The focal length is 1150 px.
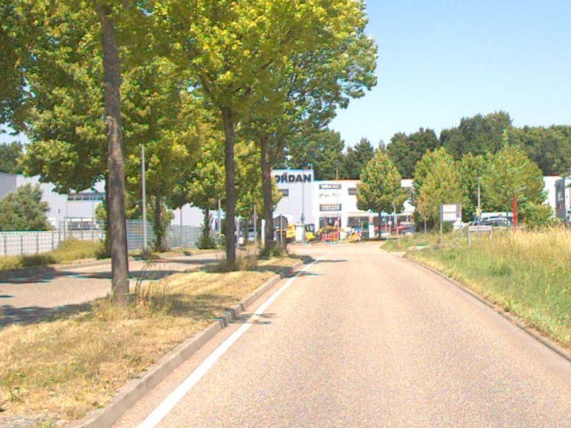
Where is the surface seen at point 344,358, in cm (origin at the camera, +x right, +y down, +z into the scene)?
(62, 145, 1214)

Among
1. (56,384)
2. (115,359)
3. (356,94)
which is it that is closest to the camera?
(56,384)

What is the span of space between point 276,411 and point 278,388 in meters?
1.16

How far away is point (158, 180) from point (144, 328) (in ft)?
135

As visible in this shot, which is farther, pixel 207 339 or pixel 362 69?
pixel 362 69

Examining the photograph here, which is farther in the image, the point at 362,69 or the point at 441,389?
the point at 362,69

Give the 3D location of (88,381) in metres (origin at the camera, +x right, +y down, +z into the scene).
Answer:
(-1.57, 1.28, 9.47)

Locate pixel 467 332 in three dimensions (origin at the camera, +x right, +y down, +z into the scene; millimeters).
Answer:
(2311, 1442, 14492)

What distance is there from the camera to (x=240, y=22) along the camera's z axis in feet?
81.9

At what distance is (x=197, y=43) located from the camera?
1149 inches

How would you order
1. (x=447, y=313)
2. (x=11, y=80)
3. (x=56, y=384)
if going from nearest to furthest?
(x=56, y=384) → (x=447, y=313) → (x=11, y=80)

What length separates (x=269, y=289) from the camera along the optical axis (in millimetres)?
23292

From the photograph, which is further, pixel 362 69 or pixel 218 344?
pixel 362 69

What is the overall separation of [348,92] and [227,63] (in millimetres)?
13905

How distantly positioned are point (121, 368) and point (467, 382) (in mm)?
3131

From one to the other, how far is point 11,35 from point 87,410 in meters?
17.2

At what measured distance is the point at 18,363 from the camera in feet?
36.4

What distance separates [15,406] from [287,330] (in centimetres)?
718

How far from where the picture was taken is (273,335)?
14597mm

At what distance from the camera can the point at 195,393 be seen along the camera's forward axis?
9905 mm

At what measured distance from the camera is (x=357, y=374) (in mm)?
10879

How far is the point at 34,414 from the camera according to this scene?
8.14 meters

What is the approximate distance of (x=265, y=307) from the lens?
18.8 m
